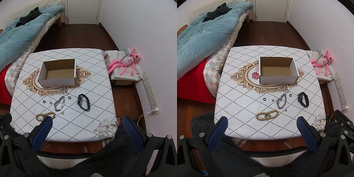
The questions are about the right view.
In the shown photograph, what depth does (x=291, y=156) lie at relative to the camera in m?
0.28

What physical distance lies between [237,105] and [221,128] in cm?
28.8

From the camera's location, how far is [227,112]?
342mm

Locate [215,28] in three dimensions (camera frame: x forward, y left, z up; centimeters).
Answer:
(42.4, 37.1, 46.4)

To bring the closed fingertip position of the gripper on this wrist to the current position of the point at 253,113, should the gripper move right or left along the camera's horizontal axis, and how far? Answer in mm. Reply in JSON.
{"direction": "left", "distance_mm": 48}

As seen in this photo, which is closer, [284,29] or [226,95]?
[226,95]

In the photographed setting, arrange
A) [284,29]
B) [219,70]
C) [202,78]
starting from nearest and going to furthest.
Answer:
[202,78] < [219,70] < [284,29]

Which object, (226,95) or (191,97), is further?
(191,97)

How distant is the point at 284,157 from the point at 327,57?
1.02 m

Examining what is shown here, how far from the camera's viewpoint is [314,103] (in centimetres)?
38.2

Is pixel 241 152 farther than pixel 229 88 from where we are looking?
No

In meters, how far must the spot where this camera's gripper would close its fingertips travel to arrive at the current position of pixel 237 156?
0.26

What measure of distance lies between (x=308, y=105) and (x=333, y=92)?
0.72m

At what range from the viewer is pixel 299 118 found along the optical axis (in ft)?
0.33

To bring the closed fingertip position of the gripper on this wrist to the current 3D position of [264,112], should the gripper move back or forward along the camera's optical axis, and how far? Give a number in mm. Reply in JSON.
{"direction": "forward", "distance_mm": 219}

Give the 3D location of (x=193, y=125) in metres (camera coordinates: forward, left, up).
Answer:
(0.230, 0.305, -0.153)

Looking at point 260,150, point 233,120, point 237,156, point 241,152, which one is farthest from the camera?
point 260,150

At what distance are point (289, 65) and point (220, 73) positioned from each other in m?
0.43

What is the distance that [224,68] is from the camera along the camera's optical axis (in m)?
0.45

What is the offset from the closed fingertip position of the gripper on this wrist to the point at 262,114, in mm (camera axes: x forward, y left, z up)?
(216, 6, -68)

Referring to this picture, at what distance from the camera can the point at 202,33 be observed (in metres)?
0.38

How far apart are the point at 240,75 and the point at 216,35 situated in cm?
36.6

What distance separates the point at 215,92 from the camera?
0.46 meters

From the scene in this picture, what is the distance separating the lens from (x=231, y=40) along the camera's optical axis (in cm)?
59.4

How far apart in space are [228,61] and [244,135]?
42.4 centimetres

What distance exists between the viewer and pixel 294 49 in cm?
55.2

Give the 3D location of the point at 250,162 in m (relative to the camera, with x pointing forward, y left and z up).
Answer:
(0.224, 0.054, -0.288)
